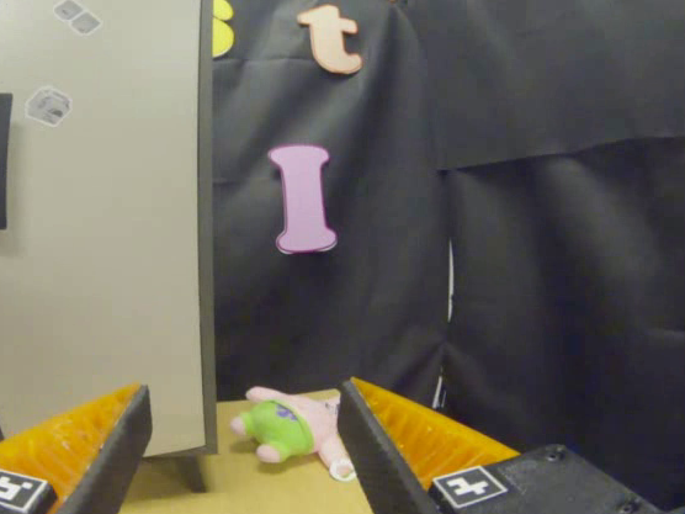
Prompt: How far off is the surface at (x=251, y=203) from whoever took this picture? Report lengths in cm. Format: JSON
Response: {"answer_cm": 94.6}

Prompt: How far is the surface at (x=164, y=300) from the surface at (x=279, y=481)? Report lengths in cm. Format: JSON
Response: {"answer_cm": 46.8}

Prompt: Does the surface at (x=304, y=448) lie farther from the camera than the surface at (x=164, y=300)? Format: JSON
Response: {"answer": true}

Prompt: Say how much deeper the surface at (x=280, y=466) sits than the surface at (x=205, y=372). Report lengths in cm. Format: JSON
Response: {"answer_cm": 20.1}

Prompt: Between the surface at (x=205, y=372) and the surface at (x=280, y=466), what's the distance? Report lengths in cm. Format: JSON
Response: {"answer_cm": 36.2}

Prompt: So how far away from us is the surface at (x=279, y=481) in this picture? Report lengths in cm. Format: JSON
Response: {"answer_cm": 60.8}

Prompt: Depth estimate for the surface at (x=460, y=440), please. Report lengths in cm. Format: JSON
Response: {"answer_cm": 10.5}

